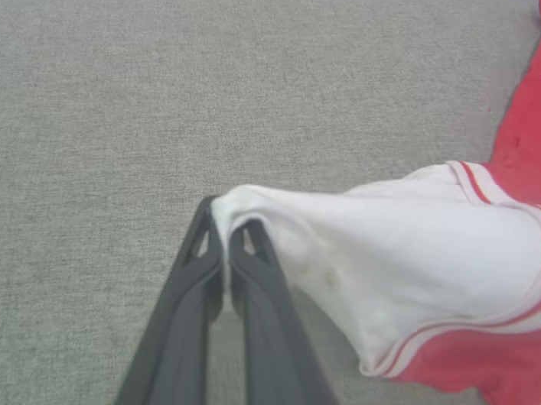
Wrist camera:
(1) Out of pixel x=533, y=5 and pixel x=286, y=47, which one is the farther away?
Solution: Pixel x=533, y=5
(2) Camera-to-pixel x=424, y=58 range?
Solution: 0.274 metres
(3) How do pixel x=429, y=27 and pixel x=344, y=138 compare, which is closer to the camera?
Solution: Pixel x=344, y=138
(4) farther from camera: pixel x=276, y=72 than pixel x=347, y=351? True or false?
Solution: True
